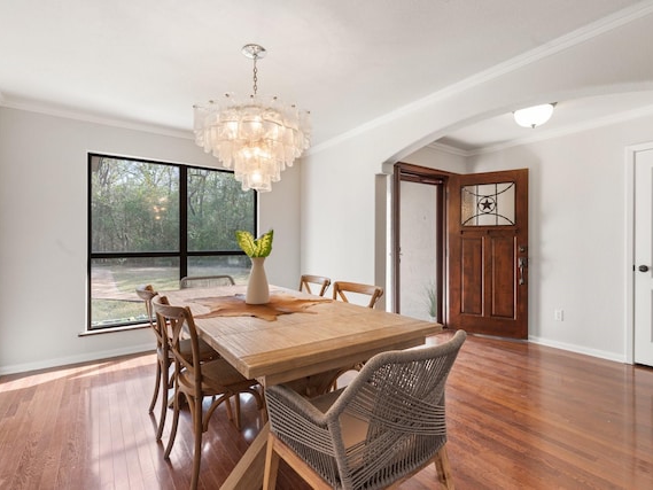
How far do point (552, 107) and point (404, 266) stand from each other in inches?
107

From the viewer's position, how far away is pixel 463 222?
172 inches

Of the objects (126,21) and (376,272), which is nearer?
(126,21)

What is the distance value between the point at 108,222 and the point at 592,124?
16.4ft

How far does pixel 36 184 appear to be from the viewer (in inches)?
126

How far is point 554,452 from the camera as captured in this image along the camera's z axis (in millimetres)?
1846

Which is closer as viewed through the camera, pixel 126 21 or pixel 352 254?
pixel 126 21

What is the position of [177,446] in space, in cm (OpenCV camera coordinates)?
(-84, 113, 198)

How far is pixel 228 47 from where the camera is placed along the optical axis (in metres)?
2.17

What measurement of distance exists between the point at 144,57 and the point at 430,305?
4.27 m

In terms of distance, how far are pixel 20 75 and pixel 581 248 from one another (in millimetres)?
5141

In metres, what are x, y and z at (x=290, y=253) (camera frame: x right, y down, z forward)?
(-0.47, 0.11, 4.65)

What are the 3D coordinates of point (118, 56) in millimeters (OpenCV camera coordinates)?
(-1357, -1232, 2319)

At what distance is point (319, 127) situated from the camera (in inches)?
145

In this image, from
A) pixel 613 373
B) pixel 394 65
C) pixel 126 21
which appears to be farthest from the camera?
pixel 613 373

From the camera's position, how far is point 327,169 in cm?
419

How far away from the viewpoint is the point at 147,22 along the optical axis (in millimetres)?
1937

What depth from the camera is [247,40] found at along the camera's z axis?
2.09m

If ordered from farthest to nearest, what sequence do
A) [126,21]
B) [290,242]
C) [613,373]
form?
[290,242]
[613,373]
[126,21]

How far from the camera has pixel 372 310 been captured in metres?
2.03

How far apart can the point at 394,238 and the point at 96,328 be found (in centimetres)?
320

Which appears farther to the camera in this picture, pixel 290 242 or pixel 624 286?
pixel 290 242

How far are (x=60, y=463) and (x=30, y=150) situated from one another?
8.83ft
